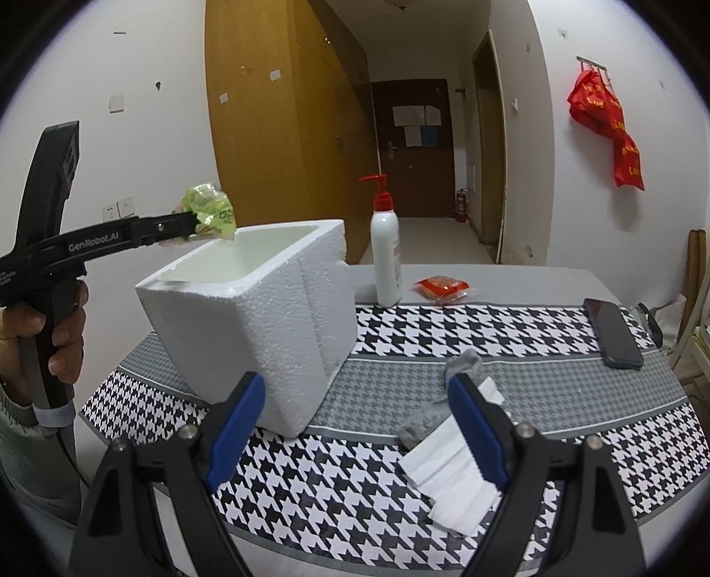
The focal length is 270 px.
Along the camera's viewing axis, the houndstooth cloth @ x=488, y=329 is 346 mm out.
Comparing the folded white tissue @ x=453, y=480 with the surface at x=420, y=162, the object at greater depth is the surface at x=420, y=162.
In terms of distance to the camera, between the red packet @ x=442, y=286 and the box @ x=266, y=329 the larger belongs to the red packet.
The distance between the camera and the pump bottle @ x=386, y=266 comes out to 391 mm.
The estimated depth of the grey sock @ x=427, y=424 from the camera is 203 mm.
By my estimate, the surface at x=462, y=100 is 2588 mm from the camera.
